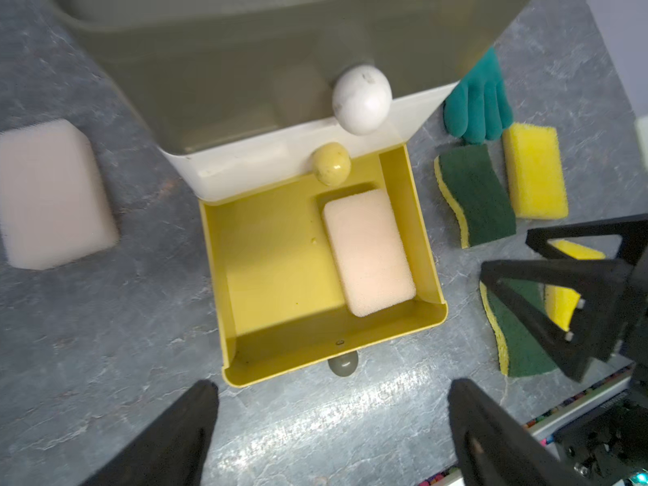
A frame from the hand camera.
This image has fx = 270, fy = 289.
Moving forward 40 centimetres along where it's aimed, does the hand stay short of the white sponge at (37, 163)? No
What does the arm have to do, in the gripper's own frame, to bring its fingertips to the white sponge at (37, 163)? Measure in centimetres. Left by 24.6 centimetres, up by 3.8 centimetres, forward by 17.2 centimetres
